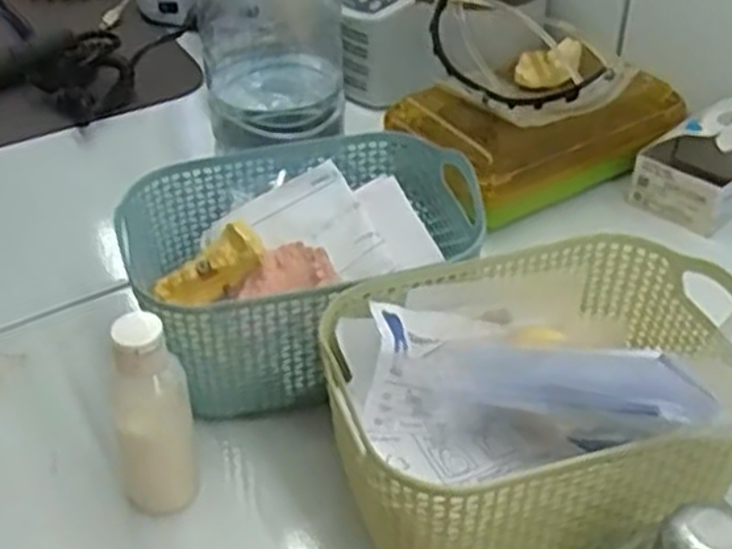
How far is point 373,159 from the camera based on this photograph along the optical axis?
507mm

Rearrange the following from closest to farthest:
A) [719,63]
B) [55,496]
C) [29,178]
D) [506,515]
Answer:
[506,515], [55,496], [29,178], [719,63]

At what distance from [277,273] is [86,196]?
0.739ft

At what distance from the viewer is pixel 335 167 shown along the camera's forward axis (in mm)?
491

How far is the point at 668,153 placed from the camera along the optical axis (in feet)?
1.96

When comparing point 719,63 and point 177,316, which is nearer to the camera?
point 177,316

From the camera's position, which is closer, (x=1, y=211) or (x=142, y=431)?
(x=142, y=431)

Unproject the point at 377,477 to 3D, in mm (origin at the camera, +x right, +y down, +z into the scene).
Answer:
(4, 73, 339)

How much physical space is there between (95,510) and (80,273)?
24.0cm

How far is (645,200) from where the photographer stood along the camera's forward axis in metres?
0.58

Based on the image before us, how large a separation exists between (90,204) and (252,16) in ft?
0.70

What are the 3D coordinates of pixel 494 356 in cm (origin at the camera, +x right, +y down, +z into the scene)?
(5.9, 3.7, 43.6)

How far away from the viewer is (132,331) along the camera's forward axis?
358 millimetres

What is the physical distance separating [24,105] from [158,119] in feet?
0.35

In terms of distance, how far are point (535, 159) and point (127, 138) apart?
0.29 meters

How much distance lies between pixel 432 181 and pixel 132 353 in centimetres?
22.2

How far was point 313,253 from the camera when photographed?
46.0 centimetres

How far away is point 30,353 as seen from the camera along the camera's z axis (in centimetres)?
49.1

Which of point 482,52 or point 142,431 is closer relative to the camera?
point 142,431

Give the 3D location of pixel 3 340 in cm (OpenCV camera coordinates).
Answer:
(-20.0, 3.6, 49.7)

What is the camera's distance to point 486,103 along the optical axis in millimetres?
557

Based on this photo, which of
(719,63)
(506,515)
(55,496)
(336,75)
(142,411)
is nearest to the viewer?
(506,515)

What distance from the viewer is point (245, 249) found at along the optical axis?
0.45 metres
